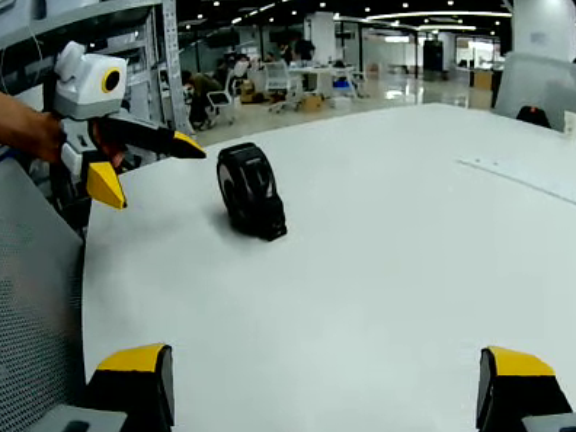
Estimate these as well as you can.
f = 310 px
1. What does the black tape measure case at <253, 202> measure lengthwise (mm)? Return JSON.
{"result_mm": 99}
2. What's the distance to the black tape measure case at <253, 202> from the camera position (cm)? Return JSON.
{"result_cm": 30.2}
